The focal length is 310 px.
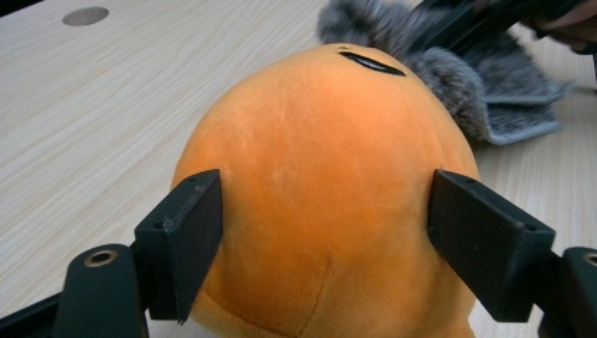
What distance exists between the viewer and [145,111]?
24.7cm

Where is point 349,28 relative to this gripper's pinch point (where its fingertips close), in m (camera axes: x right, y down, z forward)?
(0.020, -0.087, 0.059)

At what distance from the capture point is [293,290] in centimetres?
9.1

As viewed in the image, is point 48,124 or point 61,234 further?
point 48,124

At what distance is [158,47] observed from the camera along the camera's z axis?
31.1 centimetres

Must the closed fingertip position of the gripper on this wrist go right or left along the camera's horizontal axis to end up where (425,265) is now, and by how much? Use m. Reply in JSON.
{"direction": "right", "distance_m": 0.029}

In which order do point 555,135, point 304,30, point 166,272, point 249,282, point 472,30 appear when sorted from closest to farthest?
point 166,272 < point 249,282 < point 472,30 < point 555,135 < point 304,30

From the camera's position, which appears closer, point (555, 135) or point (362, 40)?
point (362, 40)

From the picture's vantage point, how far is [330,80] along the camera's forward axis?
96mm

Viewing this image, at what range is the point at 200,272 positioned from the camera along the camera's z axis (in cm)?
7.7

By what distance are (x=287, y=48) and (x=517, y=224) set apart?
0.28m

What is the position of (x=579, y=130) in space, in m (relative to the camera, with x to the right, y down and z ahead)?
(0.214, -0.030, 0.232)

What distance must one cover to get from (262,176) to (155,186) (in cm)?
13.6

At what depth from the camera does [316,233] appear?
0.292ft

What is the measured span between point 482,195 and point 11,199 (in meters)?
0.26

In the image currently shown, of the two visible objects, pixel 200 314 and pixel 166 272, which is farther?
pixel 200 314

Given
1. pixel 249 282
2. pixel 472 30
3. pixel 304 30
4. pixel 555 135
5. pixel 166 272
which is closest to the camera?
pixel 166 272

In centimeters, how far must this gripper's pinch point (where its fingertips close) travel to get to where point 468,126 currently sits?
10.8

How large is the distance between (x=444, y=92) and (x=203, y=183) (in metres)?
0.14

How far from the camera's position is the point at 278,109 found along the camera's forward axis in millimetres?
96

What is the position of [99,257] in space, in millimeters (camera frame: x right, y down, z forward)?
(-42, 19, 64)

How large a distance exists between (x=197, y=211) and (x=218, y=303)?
3.8 centimetres

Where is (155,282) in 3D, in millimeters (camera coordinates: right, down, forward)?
(-30, 24, 65)

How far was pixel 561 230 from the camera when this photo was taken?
0.586 ft

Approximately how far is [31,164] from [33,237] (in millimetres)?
65

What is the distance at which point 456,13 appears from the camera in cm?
15.8

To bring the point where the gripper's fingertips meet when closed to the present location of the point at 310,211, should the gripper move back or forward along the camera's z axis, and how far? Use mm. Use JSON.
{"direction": "back", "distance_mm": 24}
